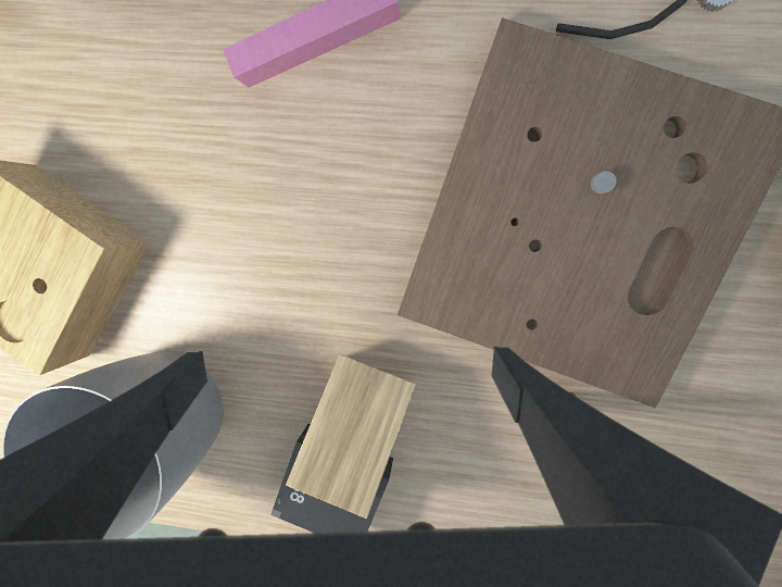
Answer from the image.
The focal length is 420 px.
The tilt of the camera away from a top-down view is 12 deg.
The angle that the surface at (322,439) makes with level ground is 24 deg.
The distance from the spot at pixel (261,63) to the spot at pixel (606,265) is 28 centimetres.
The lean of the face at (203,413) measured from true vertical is 6 deg.
